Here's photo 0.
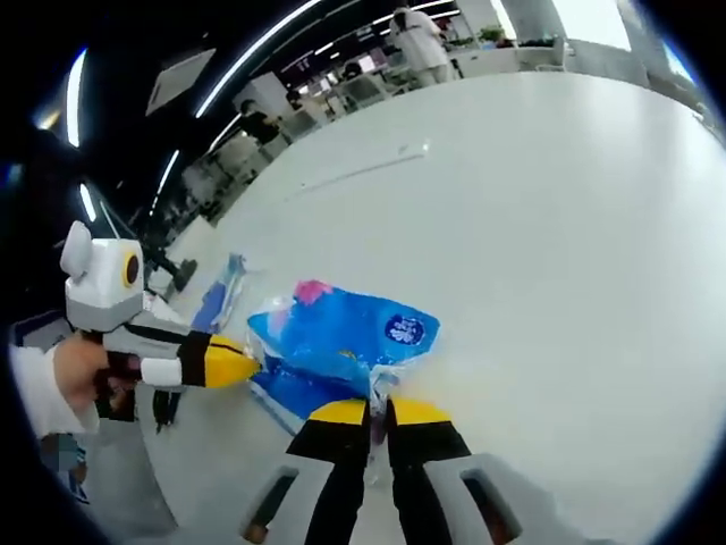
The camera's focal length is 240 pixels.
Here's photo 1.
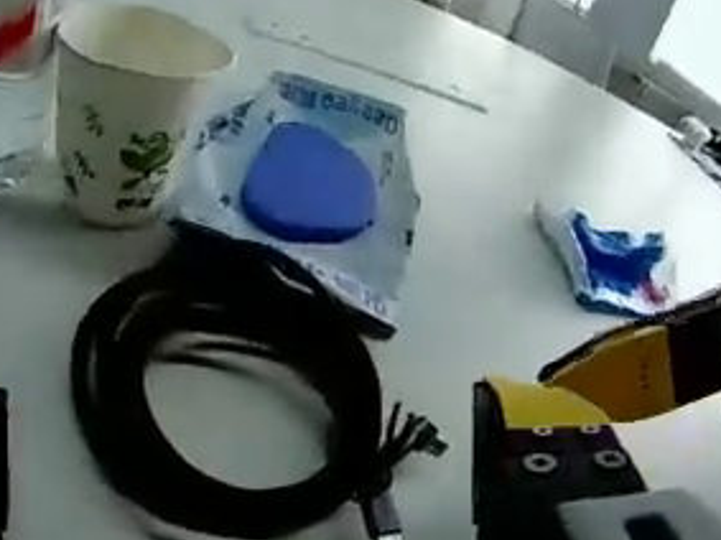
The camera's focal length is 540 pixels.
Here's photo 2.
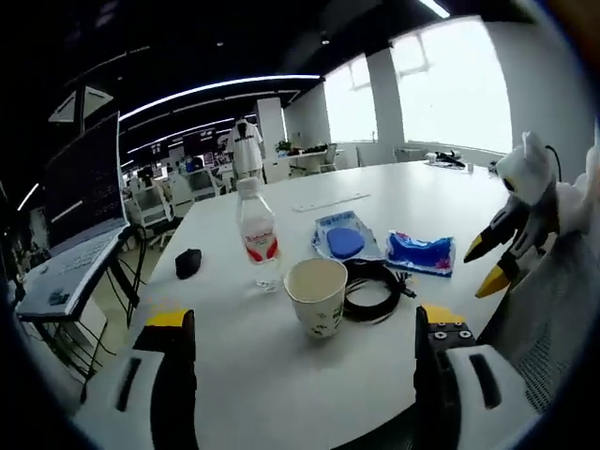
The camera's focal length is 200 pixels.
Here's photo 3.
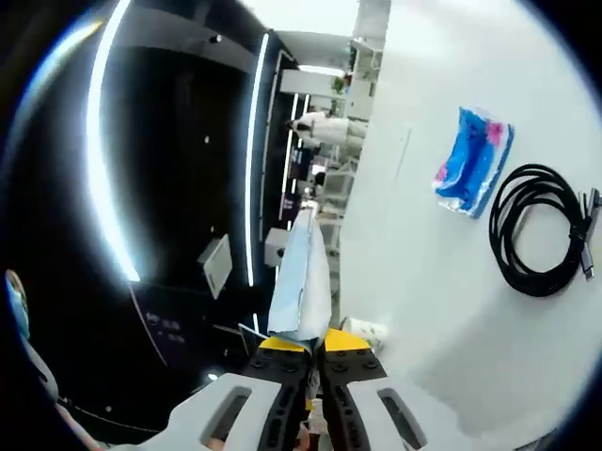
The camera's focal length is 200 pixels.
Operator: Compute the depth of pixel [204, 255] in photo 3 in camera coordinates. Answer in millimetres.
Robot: 2912
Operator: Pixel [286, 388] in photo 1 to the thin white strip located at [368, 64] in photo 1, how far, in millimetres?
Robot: 432
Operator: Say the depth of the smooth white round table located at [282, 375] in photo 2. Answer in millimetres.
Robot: 169
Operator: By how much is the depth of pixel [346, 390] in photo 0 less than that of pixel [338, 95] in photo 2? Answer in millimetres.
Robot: 3692
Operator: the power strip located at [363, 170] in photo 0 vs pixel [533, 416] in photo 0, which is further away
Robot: power strip located at [363, 170] in photo 0
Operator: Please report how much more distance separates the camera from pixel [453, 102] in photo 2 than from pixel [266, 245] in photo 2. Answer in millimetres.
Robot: 1364
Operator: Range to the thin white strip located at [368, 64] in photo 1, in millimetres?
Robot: 541
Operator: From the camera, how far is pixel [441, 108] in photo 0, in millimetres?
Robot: 384
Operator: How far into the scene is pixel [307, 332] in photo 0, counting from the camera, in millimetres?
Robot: 155
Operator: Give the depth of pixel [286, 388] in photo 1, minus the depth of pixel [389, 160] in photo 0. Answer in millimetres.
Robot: -108
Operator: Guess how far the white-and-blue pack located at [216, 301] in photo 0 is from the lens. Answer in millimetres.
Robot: 284
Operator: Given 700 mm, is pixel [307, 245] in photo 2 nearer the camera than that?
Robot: yep
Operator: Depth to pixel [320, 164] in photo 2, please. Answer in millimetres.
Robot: 3747
